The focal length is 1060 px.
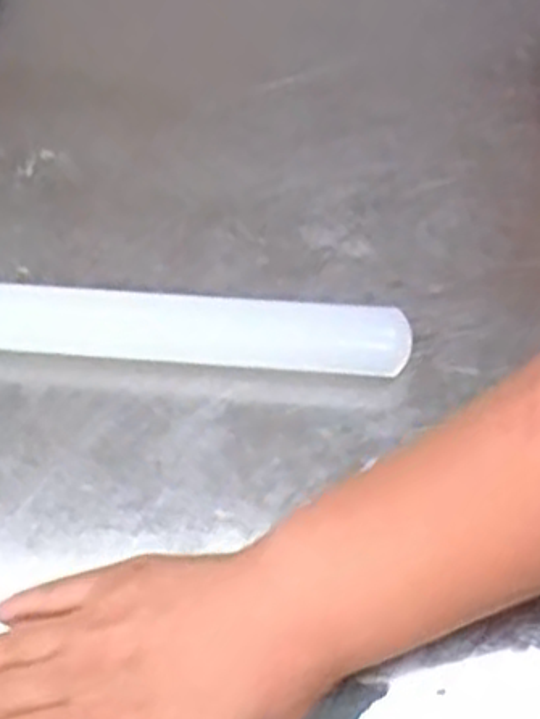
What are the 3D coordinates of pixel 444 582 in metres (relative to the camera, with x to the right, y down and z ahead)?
(0.059, 0.075, 0.357)

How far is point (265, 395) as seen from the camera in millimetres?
478

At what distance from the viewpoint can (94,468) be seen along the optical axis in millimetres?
470

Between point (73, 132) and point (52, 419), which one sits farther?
point (73, 132)

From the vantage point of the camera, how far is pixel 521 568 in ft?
1.14

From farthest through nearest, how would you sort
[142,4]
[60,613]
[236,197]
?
1. [142,4]
2. [236,197]
3. [60,613]

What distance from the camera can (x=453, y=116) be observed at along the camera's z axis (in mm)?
538

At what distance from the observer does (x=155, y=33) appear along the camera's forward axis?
1.895 feet

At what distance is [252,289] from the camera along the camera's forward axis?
508 millimetres

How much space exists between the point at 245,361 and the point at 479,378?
10.6 centimetres

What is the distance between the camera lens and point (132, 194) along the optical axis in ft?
1.76

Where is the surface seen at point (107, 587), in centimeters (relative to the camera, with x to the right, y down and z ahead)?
(-6.3, 8.8, 41.0)

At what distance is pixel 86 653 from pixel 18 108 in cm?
30.3

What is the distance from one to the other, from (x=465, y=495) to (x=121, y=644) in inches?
5.50

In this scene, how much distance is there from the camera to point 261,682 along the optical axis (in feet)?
1.22

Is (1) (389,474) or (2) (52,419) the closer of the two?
(1) (389,474)

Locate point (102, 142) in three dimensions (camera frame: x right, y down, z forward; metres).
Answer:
(-0.087, -0.113, 0.550)

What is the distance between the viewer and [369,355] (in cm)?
46.5

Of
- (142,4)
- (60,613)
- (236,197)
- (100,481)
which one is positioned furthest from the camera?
(142,4)

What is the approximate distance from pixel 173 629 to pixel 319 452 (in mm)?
112

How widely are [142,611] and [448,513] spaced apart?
0.12 m

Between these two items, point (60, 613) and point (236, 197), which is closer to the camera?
point (60, 613)

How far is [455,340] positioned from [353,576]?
0.16m
